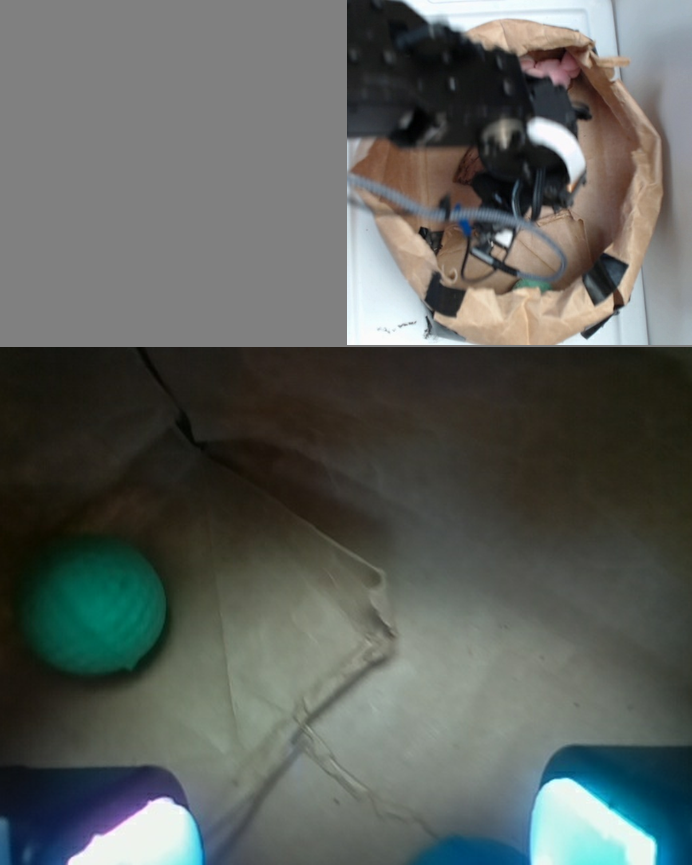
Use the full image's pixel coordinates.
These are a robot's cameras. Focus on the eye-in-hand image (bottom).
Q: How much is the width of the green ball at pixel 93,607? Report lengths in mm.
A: 38 millimeters
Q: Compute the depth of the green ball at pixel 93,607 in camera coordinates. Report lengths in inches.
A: 4.5 inches
